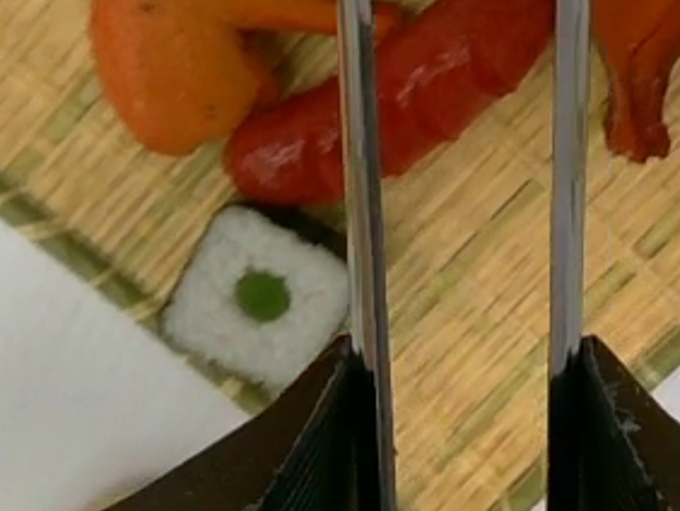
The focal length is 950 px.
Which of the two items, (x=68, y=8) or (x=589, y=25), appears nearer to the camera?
(x=589, y=25)

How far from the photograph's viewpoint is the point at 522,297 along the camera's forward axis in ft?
0.842

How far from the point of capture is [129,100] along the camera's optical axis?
0.767 feet

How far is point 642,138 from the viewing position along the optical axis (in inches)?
8.75

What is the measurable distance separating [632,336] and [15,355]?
0.177 meters

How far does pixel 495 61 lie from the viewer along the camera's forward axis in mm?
216

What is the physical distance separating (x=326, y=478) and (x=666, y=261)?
17.0cm

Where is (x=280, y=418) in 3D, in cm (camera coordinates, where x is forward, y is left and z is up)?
(10.9, 0.6, -1.8)

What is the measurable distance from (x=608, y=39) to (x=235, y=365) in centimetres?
12.3

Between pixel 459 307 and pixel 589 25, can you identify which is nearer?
pixel 589 25

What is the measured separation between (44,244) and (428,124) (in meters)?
0.110

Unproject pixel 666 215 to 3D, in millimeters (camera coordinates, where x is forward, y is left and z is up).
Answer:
(244, -88, 11)

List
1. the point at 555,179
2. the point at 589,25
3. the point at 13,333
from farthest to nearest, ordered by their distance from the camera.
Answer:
the point at 13,333 → the point at 555,179 → the point at 589,25

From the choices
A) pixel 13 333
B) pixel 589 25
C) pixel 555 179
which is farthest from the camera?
pixel 13 333

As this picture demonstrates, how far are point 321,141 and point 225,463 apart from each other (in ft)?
0.458

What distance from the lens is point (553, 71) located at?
0.226m

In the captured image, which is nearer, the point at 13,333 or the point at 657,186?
the point at 657,186

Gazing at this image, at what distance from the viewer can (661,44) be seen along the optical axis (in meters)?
0.210

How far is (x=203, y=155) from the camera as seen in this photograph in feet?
0.845

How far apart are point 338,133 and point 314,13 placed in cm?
3.0

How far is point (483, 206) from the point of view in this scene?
252mm

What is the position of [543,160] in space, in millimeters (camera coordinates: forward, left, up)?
(246, -54, 25)

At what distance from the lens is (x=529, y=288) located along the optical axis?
25.6 cm
